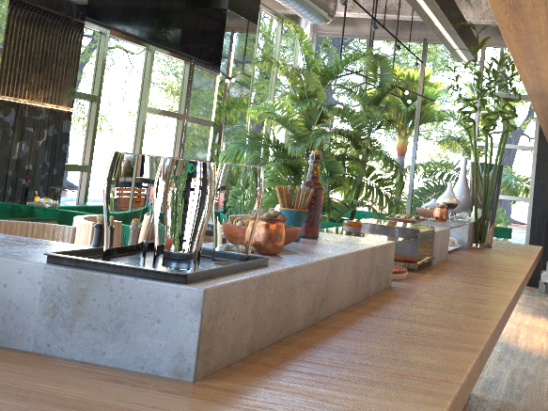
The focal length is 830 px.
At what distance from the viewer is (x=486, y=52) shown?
13.2m

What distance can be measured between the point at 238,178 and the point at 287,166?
8483mm

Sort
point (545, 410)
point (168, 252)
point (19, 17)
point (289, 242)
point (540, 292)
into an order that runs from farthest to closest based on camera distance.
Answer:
point (540, 292), point (19, 17), point (545, 410), point (289, 242), point (168, 252)

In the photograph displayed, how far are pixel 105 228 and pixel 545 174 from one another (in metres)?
12.0

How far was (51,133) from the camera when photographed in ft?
23.6

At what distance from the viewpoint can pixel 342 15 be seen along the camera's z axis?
13322 mm

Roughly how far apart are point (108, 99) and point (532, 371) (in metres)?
4.92

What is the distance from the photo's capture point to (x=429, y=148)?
44.5ft

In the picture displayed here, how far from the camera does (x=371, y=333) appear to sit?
199 cm

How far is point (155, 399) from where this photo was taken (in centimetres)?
131

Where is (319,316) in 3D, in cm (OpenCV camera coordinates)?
(11, 27, 208)

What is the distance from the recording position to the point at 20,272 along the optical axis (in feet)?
5.04

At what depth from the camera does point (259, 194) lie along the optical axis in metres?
1.73

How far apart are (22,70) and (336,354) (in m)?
5.58

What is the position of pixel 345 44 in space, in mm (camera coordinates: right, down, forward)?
(1212, -2738, 14020)

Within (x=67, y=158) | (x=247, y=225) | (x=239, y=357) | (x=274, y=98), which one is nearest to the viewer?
(x=239, y=357)

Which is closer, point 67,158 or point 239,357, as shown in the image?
point 239,357

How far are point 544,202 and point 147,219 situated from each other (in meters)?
12.0

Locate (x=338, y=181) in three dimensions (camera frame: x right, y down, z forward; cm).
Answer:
(78, -28, 1000)

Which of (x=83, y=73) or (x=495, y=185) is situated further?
(x=83, y=73)

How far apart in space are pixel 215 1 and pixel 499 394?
6184 millimetres

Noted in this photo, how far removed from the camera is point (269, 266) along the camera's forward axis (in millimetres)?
1806

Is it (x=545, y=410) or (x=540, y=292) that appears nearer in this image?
(x=545, y=410)
